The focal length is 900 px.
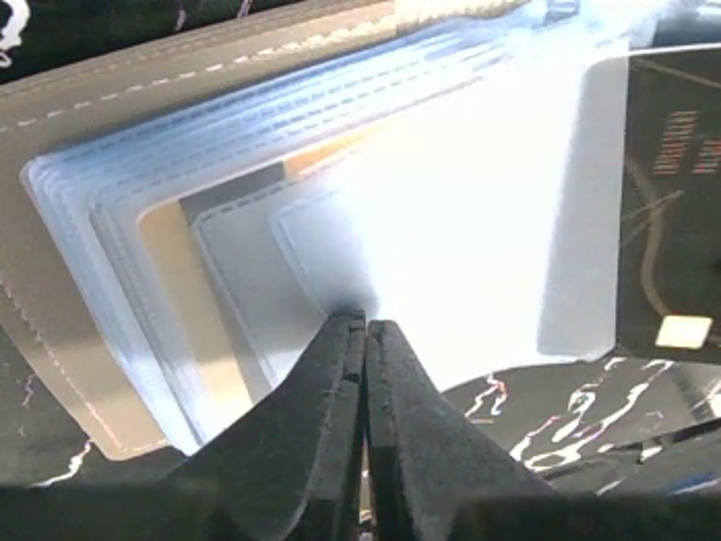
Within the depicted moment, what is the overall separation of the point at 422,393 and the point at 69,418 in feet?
0.285

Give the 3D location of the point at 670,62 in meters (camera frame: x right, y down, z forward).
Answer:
(0.040, -0.027, 0.114)

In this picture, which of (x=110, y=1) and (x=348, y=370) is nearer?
(x=110, y=1)

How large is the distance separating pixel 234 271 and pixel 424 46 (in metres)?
0.042

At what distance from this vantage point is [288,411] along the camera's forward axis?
0.325 ft

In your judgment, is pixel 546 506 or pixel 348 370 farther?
pixel 348 370

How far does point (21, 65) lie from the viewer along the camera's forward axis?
9.6 centimetres

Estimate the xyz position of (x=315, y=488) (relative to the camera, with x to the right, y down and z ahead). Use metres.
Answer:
(-0.004, 0.019, 0.078)

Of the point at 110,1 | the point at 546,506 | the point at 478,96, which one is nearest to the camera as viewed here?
the point at 546,506

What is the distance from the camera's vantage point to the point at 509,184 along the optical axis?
0.429ft

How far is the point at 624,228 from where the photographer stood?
145mm

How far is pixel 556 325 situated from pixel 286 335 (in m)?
0.055

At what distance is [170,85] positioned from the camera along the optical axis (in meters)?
0.101

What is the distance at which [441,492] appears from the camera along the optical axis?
0.077 m

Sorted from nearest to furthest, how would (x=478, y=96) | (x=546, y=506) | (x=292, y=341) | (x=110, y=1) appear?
(x=546, y=506), (x=110, y=1), (x=478, y=96), (x=292, y=341)

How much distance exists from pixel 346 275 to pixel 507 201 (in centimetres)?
2.7

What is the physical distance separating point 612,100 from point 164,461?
12.2cm

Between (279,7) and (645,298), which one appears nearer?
(279,7)

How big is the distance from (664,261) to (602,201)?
0.071ft

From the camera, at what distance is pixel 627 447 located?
12.99 inches

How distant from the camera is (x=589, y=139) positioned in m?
0.126

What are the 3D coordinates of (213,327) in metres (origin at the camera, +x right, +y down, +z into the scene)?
(-0.022, 0.008, 0.135)

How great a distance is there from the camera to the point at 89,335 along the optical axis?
0.133 meters
